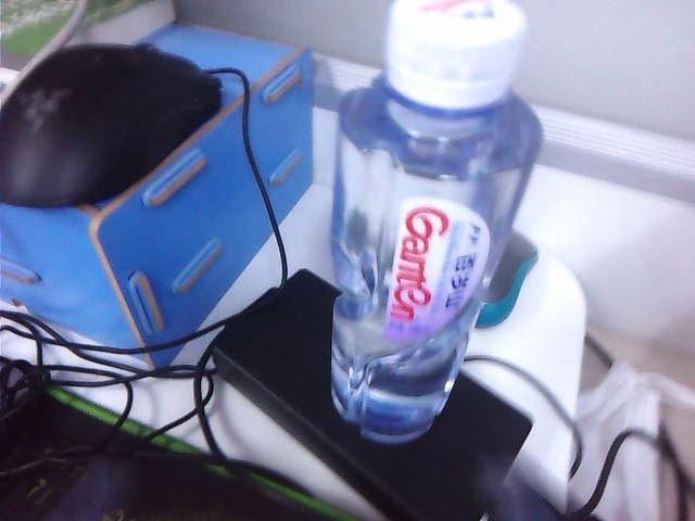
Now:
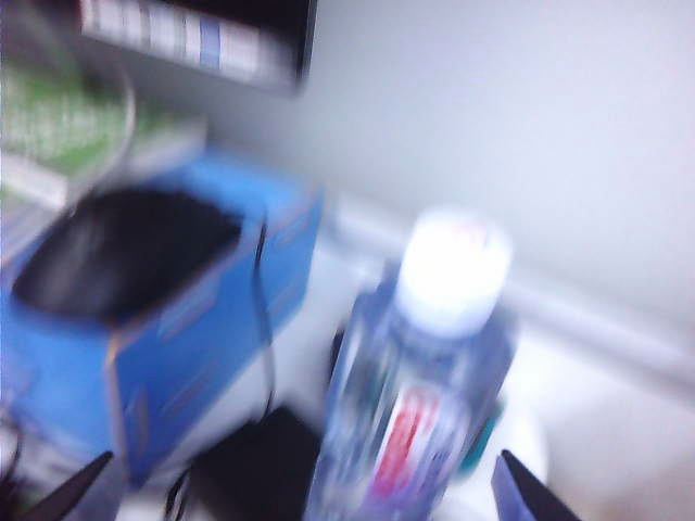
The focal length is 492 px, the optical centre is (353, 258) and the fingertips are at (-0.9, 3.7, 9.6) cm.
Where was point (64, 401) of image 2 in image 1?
[69, 294]
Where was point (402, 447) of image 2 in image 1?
[418, 259]
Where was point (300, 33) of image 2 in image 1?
out of view
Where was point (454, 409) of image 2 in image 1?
[475, 203]
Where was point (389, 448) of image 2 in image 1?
[403, 264]
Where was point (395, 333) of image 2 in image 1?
[394, 125]
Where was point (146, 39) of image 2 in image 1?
out of view
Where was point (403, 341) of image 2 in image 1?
[404, 132]
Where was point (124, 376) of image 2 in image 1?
[115, 245]
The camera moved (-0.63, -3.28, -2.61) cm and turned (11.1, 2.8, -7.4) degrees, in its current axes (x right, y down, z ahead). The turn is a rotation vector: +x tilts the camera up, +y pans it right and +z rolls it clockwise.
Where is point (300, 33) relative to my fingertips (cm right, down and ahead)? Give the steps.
Same point in image 1: out of view, so can't triangulate
Estimated depth ≈ 24.8 cm
Right of the camera = (x - centre x) · depth / focal length = (300 - 353) · 24.8 / 492 = -2.7 cm
Down from the camera = (y - centre y) · depth / focal length = (33 - 258) · 24.8 / 492 = -11.3 cm
From the fingertips = (right, down, depth) - fingertips = (-2.7, -11.3, 24.8) - (-0.9, 3.7, 9.6) = (-1.8, -15.0, 15.2) cm
Between the fingers? no
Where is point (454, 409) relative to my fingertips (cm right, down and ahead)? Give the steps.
Same point in image 1: (475, 203)
Lens distortion: small
Without the rotation = (475, 203) rotated by (-11.1, -2.8, 7.4) degrees = (450, 313)
Shift in y = 313 - 409 = -96 px
Pixels from centre = 313 - 258 = 55 px
Depth = (focal length · move down - pixels from centre · move ahead) / shift = (492 · (-3.28) - 55 · (-2.61)) / (-96) = (-1613.76 - (-143.55)) / (-96) = -1470.21 / (-96) = 15.3 cm
Right of the camera = (x - centre x) · depth / focal length = (454 - 353) · 15.3 / 492 = 3.1 cm
Down from the camera = (y - centre y) · depth / focal length = (409 - 258) · 15.3 / 492 = 4.7 cm
From the fingertips = (right, down, depth) - fingertips = (3.1, 4.7, 15.3) - (-0.9, 3.7, 9.6) = (4.0, 1.0, 5.7) cm
Between the fingers? no
